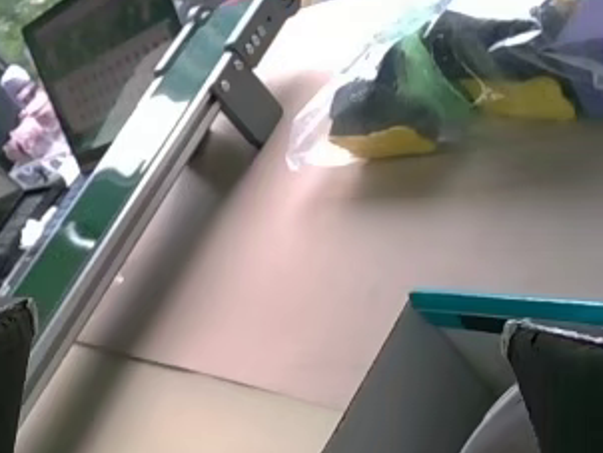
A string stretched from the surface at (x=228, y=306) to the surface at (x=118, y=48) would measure 21.4 inches.
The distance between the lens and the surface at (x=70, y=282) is 19.2 inches.
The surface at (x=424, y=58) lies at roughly 17.4 inches from the camera.
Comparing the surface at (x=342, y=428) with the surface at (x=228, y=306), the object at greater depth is the surface at (x=228, y=306).
